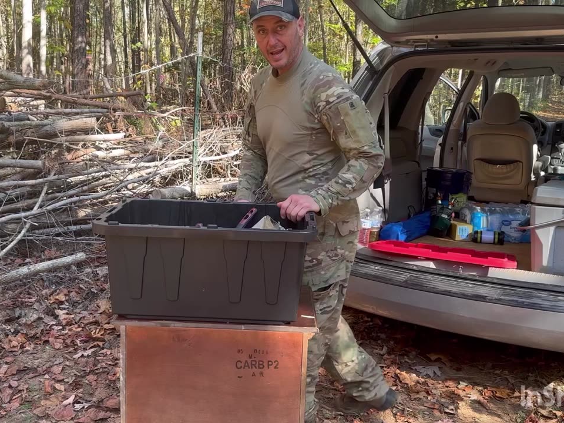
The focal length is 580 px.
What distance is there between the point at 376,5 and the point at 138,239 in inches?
96.0

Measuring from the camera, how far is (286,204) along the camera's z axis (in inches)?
86.4

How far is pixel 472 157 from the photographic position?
5.89 meters

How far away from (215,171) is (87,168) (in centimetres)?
200

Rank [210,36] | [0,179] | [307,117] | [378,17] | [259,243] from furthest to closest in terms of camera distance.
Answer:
[210,36] → [0,179] → [378,17] → [307,117] → [259,243]

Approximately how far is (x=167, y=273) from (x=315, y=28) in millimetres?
21969

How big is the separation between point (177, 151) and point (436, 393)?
4587mm

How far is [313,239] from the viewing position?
188cm

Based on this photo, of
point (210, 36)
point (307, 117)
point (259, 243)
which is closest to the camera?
point (259, 243)

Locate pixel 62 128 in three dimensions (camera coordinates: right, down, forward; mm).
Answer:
(-2205, -836, 5678)

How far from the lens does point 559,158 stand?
21.7ft

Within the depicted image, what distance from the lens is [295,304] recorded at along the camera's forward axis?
6.42 ft

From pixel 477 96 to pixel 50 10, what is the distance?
809 inches

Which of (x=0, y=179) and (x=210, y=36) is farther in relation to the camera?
(x=210, y=36)

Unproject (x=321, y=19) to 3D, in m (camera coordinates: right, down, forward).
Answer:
(1.28, -6.32, 19.08)

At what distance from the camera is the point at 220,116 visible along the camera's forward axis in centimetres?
863

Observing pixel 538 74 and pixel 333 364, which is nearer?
pixel 333 364

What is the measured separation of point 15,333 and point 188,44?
15.6m

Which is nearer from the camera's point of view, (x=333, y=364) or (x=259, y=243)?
(x=259, y=243)

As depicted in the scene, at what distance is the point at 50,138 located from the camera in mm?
5660

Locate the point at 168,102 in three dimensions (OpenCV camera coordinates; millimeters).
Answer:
(-2374, -2275, 11912)

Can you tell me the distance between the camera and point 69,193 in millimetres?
5505

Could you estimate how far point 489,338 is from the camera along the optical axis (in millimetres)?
3246
